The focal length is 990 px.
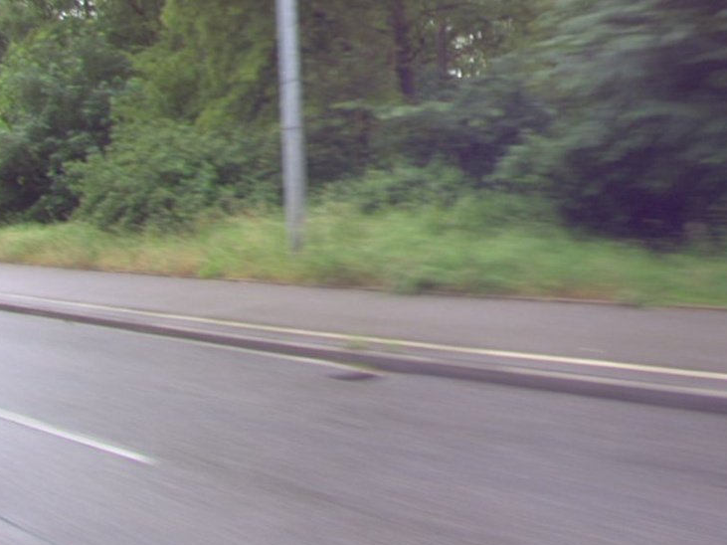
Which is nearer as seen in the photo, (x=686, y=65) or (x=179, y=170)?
(x=686, y=65)

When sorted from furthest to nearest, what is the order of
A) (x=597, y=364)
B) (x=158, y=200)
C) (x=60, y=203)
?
(x=60, y=203)
(x=158, y=200)
(x=597, y=364)

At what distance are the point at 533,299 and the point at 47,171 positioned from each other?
69.7 ft

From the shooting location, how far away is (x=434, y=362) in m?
9.12

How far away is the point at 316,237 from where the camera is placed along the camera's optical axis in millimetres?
15836

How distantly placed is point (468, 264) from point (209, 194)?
35.1 ft

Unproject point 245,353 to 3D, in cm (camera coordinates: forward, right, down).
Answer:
(1101, -125, 84)

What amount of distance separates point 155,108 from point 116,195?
4.21 metres

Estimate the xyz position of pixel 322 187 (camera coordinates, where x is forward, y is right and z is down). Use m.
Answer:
(21.97, -0.85, -1.81)

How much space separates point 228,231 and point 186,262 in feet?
3.03

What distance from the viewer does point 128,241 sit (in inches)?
907

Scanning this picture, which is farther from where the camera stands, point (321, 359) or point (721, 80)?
point (721, 80)

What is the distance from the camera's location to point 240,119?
2544 cm

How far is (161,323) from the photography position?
45.0 ft

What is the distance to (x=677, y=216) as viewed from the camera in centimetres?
1642

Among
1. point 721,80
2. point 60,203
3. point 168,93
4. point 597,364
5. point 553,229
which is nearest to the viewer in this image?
point 597,364

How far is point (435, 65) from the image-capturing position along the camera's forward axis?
49264mm

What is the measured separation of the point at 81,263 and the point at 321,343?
40.9 ft

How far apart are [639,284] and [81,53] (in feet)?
76.4

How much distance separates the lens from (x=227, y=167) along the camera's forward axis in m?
22.4

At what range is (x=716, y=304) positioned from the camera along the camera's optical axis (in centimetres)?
1034

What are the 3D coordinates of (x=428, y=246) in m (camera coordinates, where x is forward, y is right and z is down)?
(14.10, 0.94, -0.37)

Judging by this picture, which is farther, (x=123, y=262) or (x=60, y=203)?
(x=60, y=203)
